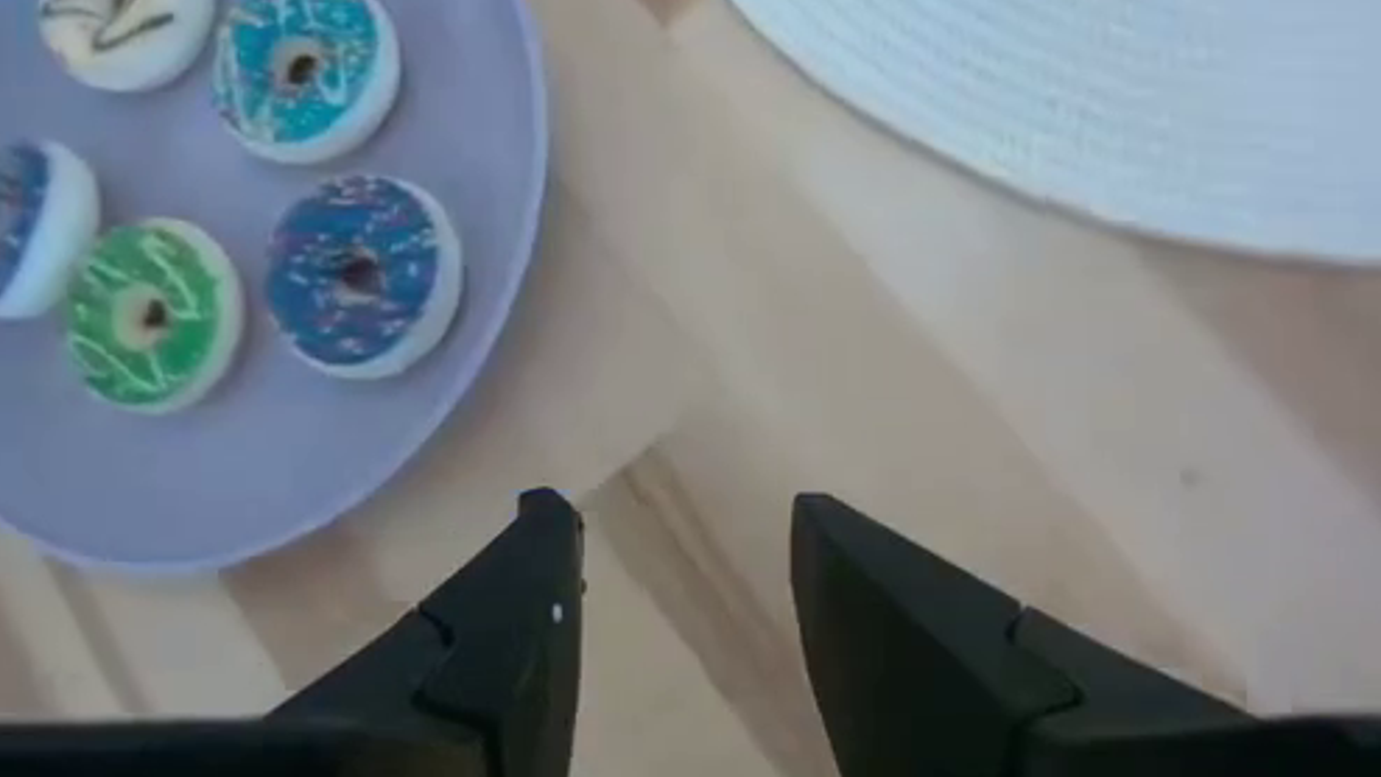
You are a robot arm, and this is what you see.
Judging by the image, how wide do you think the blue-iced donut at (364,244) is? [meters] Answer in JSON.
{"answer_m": 0.048}
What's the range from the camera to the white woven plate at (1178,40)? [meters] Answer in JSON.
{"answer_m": 0.195}
